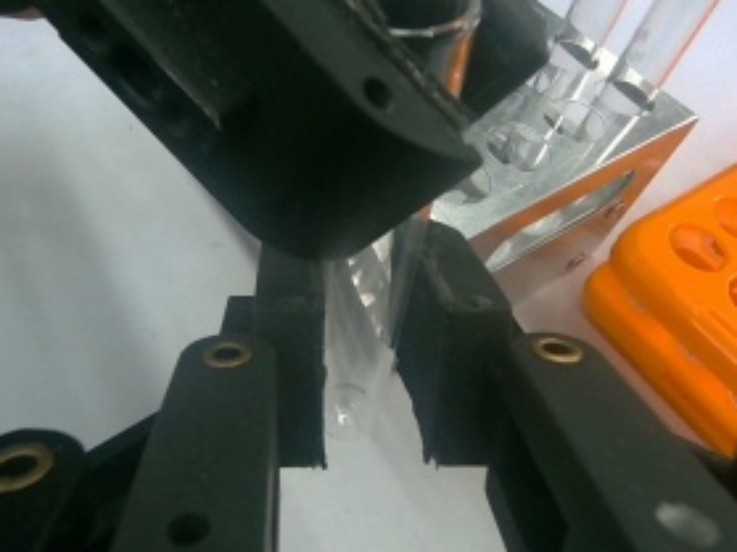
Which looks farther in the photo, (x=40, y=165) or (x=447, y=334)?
(x=40, y=165)

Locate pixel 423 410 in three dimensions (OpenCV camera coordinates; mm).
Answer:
(8, 20, 86)

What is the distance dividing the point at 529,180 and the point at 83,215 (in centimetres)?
16.9

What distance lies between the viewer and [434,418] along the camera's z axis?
0.083 meters

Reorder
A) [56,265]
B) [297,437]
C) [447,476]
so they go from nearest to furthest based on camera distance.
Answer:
[297,437], [447,476], [56,265]

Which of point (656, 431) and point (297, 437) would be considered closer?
point (656, 431)

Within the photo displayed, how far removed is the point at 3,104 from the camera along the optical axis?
248 millimetres

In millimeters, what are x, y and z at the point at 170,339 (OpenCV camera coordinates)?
(-70, 22, 196)

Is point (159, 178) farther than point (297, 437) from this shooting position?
Yes

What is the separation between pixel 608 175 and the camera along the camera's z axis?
6.93 inches

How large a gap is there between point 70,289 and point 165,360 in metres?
0.048

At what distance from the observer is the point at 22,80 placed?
0.258 meters

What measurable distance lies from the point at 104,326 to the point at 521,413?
0.550ft

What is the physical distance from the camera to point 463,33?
2.43 inches

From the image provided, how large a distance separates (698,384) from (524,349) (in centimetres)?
14.0

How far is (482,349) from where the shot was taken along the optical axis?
0.080 meters

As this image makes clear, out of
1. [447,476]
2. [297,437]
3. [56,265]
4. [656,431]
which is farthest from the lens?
[56,265]

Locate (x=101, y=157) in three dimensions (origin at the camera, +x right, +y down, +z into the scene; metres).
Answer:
(-0.116, -0.052, 0.239)

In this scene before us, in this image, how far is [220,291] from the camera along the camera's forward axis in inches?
8.26

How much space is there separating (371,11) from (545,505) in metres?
0.058

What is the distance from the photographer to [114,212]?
0.223 meters

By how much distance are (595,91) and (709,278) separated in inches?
2.61

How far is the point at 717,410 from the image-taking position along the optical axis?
18.5cm
